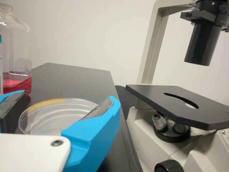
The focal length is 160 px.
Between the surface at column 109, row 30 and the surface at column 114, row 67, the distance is 19 cm.
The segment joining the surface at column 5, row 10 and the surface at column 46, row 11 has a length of 63 cm.
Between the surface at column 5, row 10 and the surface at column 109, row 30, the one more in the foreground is the surface at column 5, row 10.
